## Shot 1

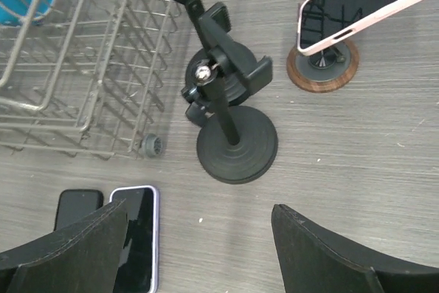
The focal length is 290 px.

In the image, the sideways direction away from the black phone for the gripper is right.
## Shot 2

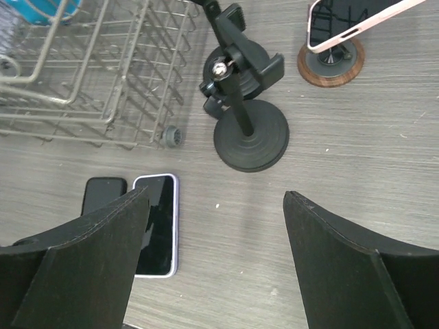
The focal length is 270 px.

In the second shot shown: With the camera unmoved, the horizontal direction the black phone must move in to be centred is right.
